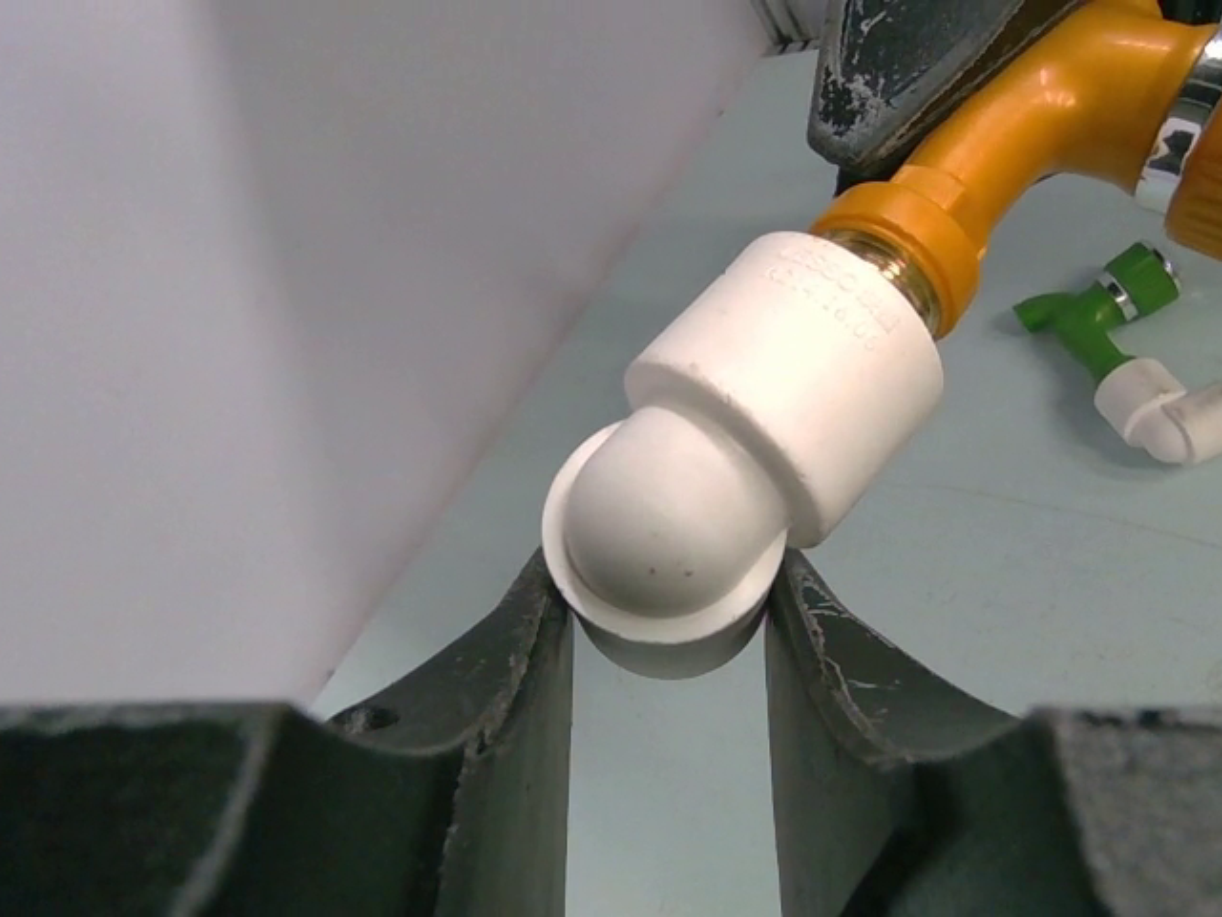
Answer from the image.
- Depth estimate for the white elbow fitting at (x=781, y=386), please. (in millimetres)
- 103 millimetres from the camera.
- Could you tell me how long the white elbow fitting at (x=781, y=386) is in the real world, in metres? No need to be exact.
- I'd say 0.06 metres.
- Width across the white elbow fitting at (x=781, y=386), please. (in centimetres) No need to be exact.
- I'd estimate 3 centimetres.
